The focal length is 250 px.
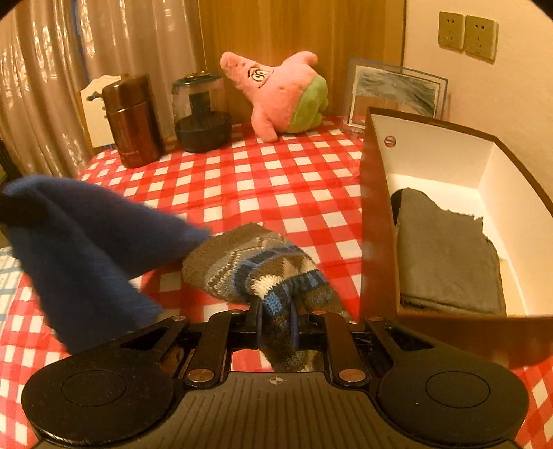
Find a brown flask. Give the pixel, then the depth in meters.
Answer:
(133, 121), 0.427 meters

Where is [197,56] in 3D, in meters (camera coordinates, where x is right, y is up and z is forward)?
(-0.414, 0.961, 1.067)

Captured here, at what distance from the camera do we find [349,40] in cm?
46.9

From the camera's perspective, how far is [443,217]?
27.9cm

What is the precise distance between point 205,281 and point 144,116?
18.04 inches

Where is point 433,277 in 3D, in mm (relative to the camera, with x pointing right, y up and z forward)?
(150, -36, 213)

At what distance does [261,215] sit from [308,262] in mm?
215

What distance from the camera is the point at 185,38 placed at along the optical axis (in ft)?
3.171

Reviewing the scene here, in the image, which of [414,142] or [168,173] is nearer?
[414,142]

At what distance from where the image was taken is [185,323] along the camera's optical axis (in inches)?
3.30

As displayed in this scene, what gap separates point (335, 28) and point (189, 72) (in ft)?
3.242

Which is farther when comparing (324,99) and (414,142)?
(324,99)

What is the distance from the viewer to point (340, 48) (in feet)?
1.582

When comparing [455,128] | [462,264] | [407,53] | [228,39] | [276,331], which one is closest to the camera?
[276,331]

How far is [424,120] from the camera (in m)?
0.323

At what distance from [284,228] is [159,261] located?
15.9 centimetres

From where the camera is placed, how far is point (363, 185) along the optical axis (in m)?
0.339

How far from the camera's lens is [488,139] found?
0.981 feet

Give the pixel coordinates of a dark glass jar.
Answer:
[202,114]

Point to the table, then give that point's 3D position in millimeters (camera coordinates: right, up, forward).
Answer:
(277, 173), at (2, 111, 426)

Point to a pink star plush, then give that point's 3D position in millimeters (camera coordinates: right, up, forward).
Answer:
(283, 93), at (15, 282, 445)

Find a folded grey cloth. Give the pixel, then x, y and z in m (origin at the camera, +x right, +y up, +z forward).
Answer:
(446, 252), at (0.180, -0.014, 0.231)
